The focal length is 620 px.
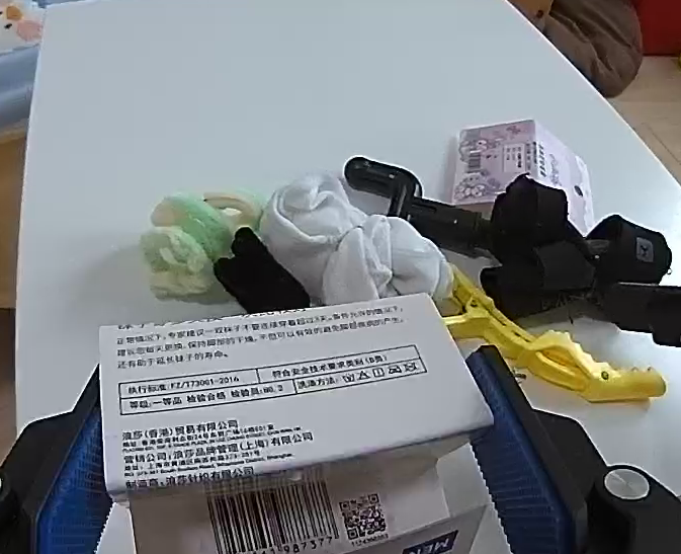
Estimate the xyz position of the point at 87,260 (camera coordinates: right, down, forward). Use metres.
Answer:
(-0.101, -0.005, 0.235)

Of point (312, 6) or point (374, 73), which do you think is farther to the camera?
point (312, 6)

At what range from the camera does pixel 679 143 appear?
4.067 ft

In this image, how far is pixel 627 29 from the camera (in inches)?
51.68

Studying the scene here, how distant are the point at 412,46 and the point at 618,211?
0.167 meters

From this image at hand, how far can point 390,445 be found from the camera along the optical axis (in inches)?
4.03

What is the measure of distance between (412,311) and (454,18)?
1.144 ft

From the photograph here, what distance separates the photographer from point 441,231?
0.261 metres

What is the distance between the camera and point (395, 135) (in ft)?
1.024

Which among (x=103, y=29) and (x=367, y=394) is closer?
(x=367, y=394)

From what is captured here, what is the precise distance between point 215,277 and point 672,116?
1.424 m

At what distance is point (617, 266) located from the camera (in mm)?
233

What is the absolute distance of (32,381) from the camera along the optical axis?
19.9 cm

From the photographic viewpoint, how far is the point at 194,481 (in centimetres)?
9.2

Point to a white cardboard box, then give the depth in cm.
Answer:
(286, 526), 10.2 cm

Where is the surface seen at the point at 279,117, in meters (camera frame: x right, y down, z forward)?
(-0.031, -0.080, 0.308)

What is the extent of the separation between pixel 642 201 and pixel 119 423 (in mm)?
298

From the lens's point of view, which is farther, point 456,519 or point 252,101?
point 252,101
